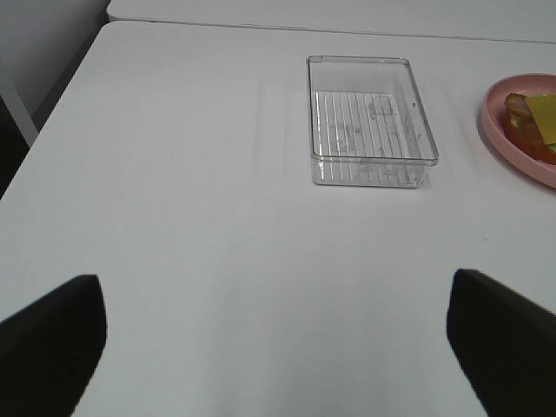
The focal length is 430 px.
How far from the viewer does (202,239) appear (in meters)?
0.422

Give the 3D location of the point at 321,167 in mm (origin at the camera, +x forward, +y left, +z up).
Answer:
(463, -48, 24)

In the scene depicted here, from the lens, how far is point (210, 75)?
0.604 metres

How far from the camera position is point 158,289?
38.5 cm

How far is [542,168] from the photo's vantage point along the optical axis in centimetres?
47.0

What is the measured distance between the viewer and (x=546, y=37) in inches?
27.56

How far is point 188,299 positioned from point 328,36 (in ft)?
1.593

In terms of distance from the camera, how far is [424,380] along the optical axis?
0.340 m

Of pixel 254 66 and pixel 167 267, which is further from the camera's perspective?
pixel 254 66

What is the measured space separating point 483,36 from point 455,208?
0.382 m

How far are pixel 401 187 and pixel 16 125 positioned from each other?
49.4 centimetres

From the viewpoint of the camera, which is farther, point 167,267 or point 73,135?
point 73,135

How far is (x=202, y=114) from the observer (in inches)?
21.58

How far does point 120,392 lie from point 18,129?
0.403 meters

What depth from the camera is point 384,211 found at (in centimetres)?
45.4

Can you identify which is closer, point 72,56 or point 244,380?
point 244,380

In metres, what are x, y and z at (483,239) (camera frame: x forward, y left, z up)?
(0.434, -0.208, -0.050)
